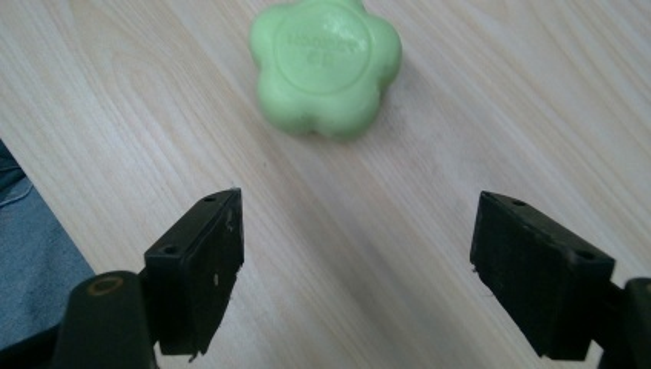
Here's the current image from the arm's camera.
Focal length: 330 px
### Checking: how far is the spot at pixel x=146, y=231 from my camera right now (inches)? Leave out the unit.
6.3

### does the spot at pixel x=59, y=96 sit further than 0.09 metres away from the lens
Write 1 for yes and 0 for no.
1

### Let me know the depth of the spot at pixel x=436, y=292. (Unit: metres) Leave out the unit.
0.155

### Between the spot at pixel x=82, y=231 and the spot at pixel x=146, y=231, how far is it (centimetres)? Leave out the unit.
3.2

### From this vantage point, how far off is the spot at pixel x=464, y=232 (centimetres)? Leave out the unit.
15.7

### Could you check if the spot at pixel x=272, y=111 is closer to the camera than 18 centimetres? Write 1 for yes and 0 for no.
1

